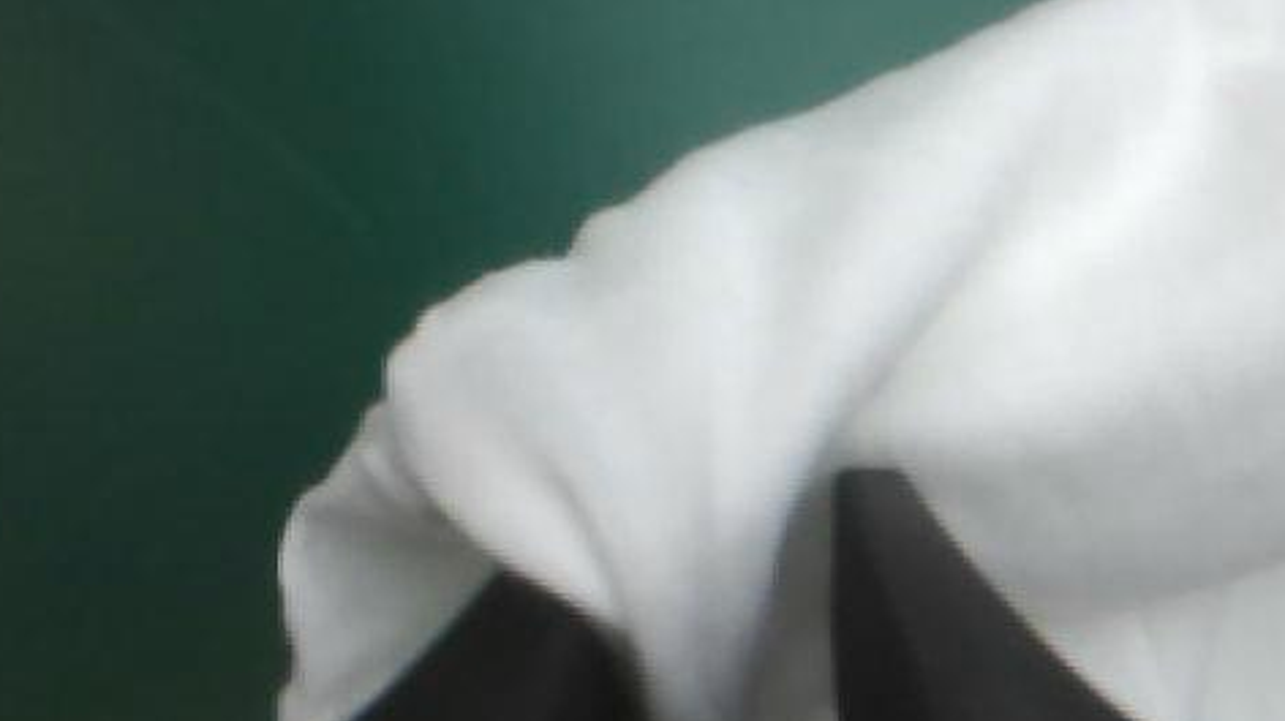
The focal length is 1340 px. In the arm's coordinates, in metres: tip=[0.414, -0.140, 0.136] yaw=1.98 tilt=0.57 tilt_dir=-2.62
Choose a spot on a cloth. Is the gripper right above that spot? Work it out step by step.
Cloth: at (1207, 278)
Going straight down, the gripper lands at: (749, 566)
Error right in the picture: about 0.049 m
Error up in the picture: about 0.029 m
Picture right, in the arm's axes = (cos(yaw), sin(yaw)) = (cos(1.98), sin(1.98)) = (-0.398, 0.917)
Picture up, in the arm's axes = (-sin(yaw), cos(yaw)) = (-0.917, -0.398)
Move = error right * picture right + error up * picture up = 0.049 * (-0.398, 0.917) + 0.029 * (-0.917, -0.398) = (-0.046, 0.033) m
Target = tip + move = (0.414, -0.140) + (-0.046, 0.033) = (0.368, -0.107) m
Distance to move = sqrt((-0.046)^2 + 0.033^2) = 0.057 m
Lined up (within 0.02 m)? 0.057 >= 0.02, so no
